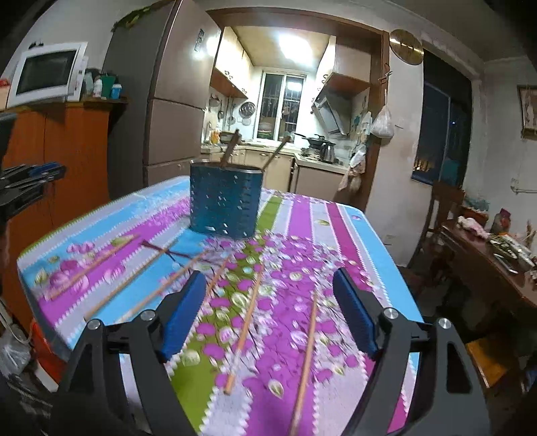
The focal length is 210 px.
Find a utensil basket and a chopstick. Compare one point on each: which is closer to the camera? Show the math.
Utensil basket: pixel (224, 196), depth ≈ 37.9 cm
Chopstick: pixel (241, 342), depth ≈ 20.0 cm
Compare the depths: 20.0 < 37.9
Answer: chopstick
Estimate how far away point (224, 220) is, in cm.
40.0
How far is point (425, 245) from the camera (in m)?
1.48
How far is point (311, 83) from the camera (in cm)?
301.8
